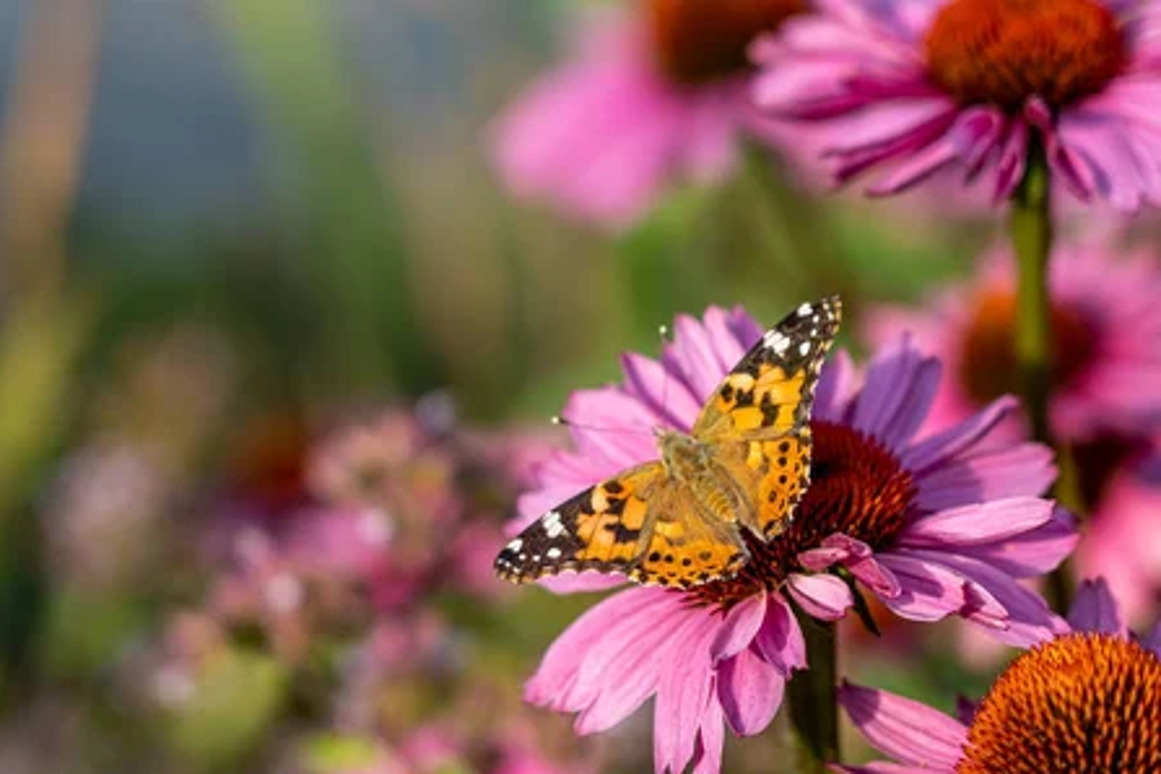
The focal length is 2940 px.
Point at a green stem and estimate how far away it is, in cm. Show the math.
Location: (1037, 331)
Endpoints: (1032, 144), (1058, 606)
Span in pixels = sqrt((1058 - 1032)**2 + (606 - 144)**2) = 463 px
True span ~ 7.1 cm
Distance = focal length * true span / span in pixels = 2940 * 7.1 / 463 = 45.1 cm
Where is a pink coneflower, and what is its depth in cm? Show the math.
Location: (837, 533)
Endpoints: (531, 679), (1045, 450)
Span in pixels = sqrt((1045 - 531)**2 + (679 - 450)**2) = 563 px
True span ~ 7.5 cm
Distance = focal length * true span / span in pixels = 2940 * 7.5 / 563 = 39.2 cm
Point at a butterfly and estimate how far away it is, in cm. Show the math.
Location: (699, 476)
Endpoints: (518, 583), (840, 323)
Span in pixels = sqrt((840 - 518)**2 + (583 - 323)**2) = 414 px
True span ~ 5.5 cm
Distance = focal length * true span / span in pixels = 2940 * 5.5 / 414 = 39.1 cm
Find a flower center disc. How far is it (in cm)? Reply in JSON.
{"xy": [1092, 749], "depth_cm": 36.8}
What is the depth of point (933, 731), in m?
0.388
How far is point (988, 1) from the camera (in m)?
0.455
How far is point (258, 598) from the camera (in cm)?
52.2
